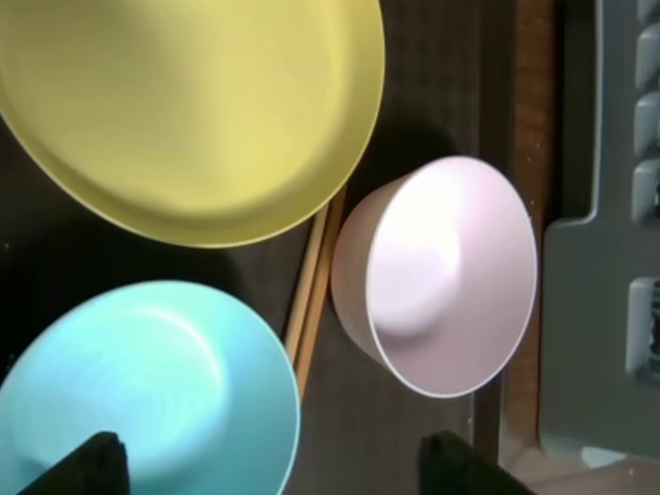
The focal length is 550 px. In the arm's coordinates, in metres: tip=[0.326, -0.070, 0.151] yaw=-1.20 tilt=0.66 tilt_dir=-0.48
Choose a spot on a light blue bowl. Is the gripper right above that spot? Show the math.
Light blue bowl: pixel (157, 366)
Spot straight below the gripper: (80, 332)
Error right in the picture ≈ 0.034 m
Error up in the picture ≈ -0.018 m
Picture right, in the arm's axes = (cos(yaw), sin(yaw)) = (cos(-1.20), sin(-1.20)) = (0.362, -0.932)
Picture up, in the arm's axes = (-sin(yaw), cos(yaw)) = (0.932, 0.362)
Move = error right × picture right + error up × picture up = 0.034 × (0.362, -0.932) + (-0.018) × (0.932, 0.362) = (-0.004, -0.038) m
Goal = tip + move = (0.326, -0.070) + (-0.004, -0.038) = (0.322, -0.108) m
Length of the move = √((-0.004)² + (-0.038)²) = 0.038 m
Lined up (within 0.02 m)? 0.038 ≥ 0.02, so no
